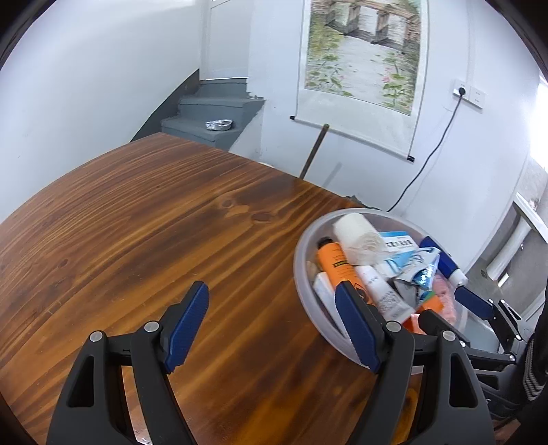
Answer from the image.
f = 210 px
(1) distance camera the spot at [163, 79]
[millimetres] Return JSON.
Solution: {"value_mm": 1338}
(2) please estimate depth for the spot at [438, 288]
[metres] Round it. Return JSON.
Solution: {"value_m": 0.18}
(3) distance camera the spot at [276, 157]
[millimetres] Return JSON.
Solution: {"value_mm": 1466}
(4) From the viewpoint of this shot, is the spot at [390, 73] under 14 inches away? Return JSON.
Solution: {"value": false}
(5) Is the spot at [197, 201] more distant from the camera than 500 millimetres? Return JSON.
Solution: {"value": false}
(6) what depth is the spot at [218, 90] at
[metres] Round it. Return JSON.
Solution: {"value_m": 1.55}
